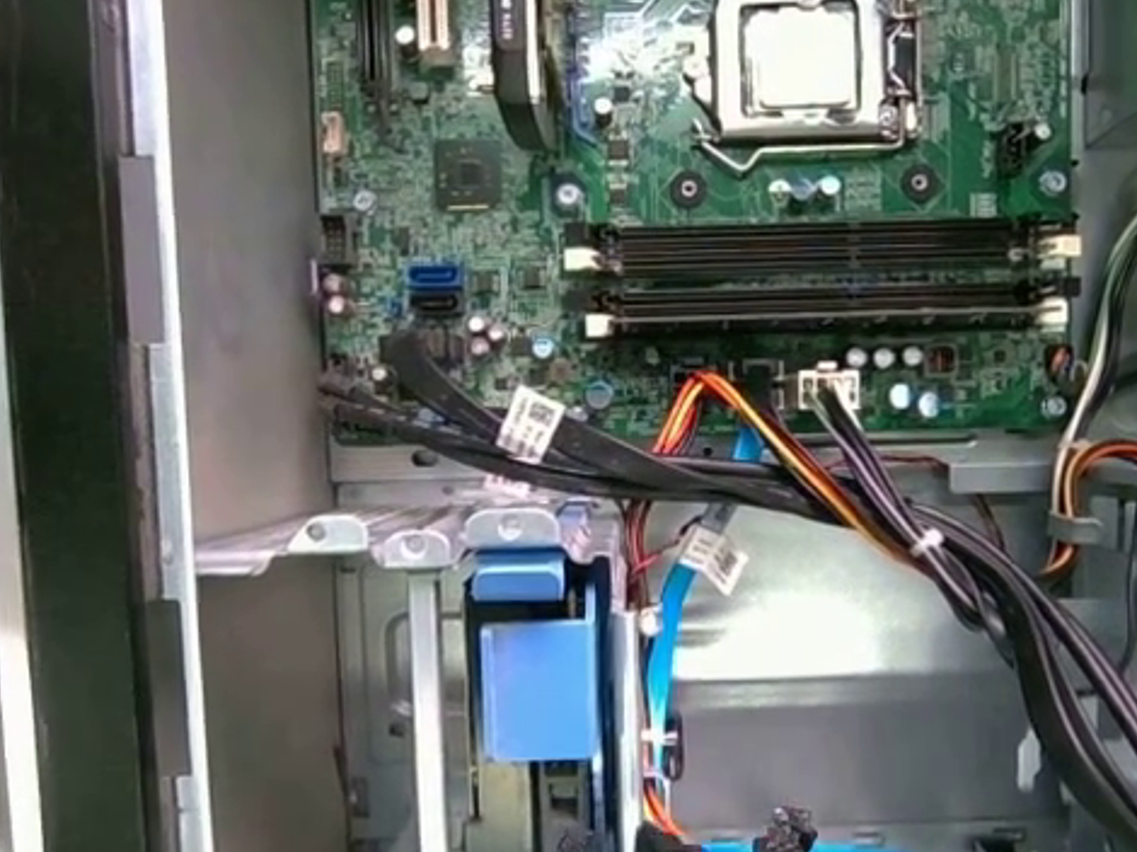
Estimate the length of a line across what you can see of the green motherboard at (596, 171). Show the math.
Real span ≈ 24.4 cm
Edges: (318, 171), (1070, 171)
Apparent span = 1070 − 318 = 752 px
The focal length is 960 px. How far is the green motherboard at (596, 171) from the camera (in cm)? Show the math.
Depth = focal length × real span / apparent span = 960 × 24.4 / 752 = 31.1 cm
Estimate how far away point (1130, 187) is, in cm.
31.8
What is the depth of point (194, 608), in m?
0.168
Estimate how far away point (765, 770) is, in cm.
34.0
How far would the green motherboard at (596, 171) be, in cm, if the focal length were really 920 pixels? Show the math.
Depth = focal length × real span / apparent span = 920 × 24.4 / 752 = 29.9 cm
